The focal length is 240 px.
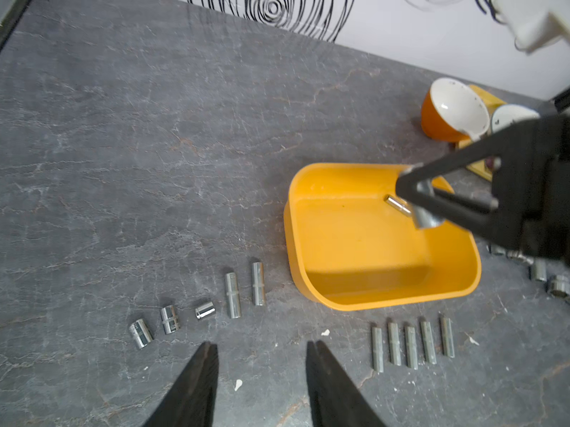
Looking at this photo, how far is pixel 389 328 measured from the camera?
12.83 inches

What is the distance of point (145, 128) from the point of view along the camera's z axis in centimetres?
32.3

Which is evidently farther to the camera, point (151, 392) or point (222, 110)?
point (222, 110)

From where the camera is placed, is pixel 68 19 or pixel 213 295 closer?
pixel 213 295

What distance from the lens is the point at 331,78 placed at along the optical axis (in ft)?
1.548

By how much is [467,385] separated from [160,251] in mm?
429

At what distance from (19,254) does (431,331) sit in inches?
20.16

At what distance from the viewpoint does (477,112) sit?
0.474 m

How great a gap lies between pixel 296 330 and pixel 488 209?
0.217 m

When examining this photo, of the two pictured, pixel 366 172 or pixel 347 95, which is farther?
pixel 347 95

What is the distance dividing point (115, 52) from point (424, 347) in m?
0.604

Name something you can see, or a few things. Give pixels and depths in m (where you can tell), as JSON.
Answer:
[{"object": "socket", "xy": [426, 216], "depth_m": 0.193}, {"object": "storage box", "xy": [384, 295]}]

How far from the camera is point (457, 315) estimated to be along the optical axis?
371 mm

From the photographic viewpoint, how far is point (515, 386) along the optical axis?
35.8 cm

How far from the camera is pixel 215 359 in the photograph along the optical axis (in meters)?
0.089

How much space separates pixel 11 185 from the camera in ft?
0.817

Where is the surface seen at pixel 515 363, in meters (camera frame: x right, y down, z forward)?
(0.323, 0.199, 0.371)

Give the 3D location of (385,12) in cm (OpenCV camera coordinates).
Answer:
(19.7, -37.3, 50.1)
